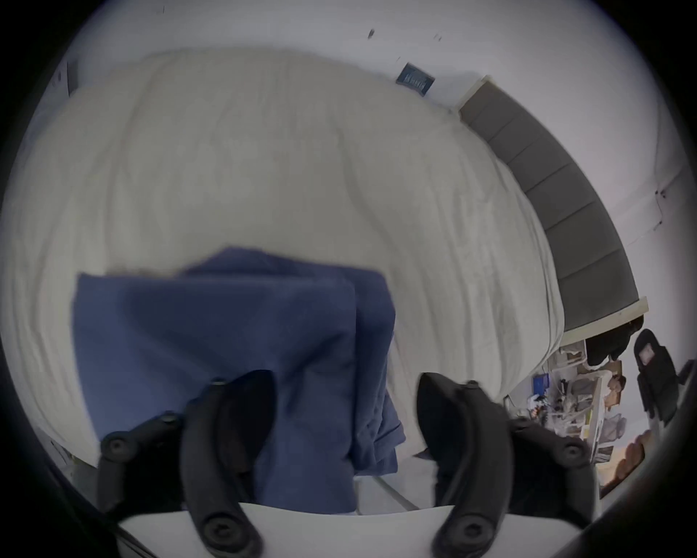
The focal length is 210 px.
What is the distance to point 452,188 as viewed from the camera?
1.047 ft

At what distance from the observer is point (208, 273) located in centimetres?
12.7

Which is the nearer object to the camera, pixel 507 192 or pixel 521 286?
pixel 521 286

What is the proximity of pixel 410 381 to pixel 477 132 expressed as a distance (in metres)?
1.048

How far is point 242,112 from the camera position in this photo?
0.193 meters

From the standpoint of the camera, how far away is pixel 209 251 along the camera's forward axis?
0.452 ft

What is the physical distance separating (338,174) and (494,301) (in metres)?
0.292

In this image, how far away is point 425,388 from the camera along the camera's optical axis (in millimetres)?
91

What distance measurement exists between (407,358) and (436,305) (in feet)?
0.232

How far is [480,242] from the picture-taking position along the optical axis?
300 millimetres

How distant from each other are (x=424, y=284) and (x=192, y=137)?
31.7 centimetres

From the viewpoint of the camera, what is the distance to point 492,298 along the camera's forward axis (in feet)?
0.889

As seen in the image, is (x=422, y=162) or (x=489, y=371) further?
(x=422, y=162)

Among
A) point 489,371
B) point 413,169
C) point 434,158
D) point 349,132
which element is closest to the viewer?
point 489,371

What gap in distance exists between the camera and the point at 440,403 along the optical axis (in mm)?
73

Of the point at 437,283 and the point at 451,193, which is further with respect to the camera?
the point at 451,193

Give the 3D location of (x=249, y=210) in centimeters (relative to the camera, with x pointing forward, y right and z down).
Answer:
(16.1, -8.7, -6.1)

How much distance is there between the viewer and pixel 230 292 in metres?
0.120

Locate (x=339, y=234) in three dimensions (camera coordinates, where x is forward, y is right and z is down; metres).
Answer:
(0.192, -0.008, -0.043)

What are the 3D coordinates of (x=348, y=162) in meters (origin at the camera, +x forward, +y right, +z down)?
(0.230, 0.000, -0.146)

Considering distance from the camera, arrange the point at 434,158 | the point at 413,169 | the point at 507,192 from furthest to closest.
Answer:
the point at 507,192, the point at 434,158, the point at 413,169

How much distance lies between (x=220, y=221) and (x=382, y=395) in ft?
0.642

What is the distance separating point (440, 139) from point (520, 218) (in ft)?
1.057
